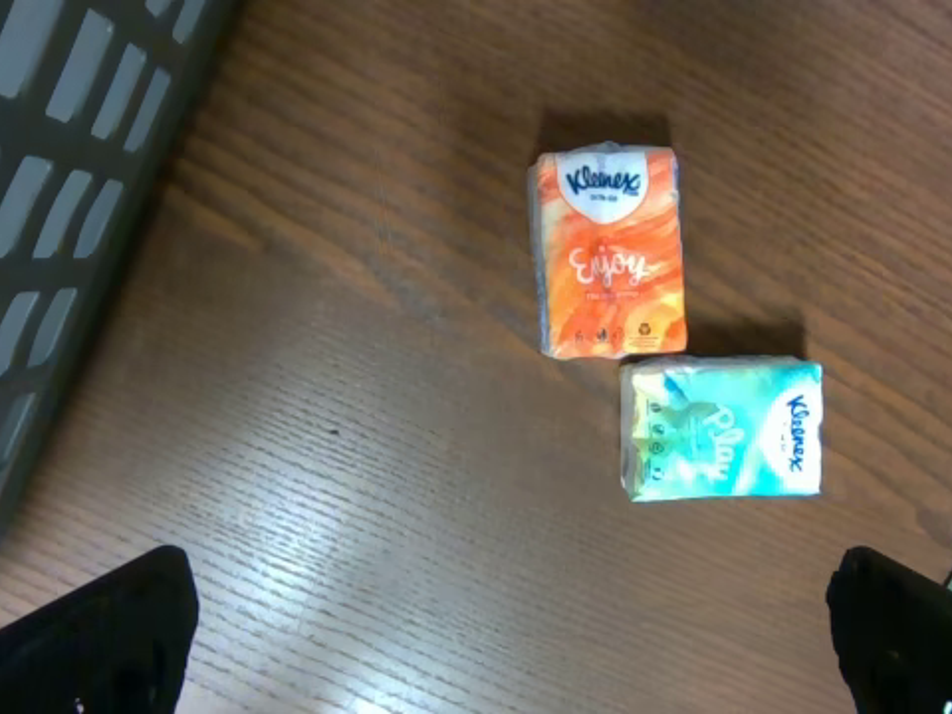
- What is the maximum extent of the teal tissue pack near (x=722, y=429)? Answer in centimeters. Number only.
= 7.4
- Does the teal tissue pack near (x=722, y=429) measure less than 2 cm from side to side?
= no
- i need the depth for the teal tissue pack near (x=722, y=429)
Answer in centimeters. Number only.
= 23.8
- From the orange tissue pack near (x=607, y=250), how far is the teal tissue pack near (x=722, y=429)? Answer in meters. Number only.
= 0.079
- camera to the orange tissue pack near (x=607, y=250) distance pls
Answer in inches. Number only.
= 9.1
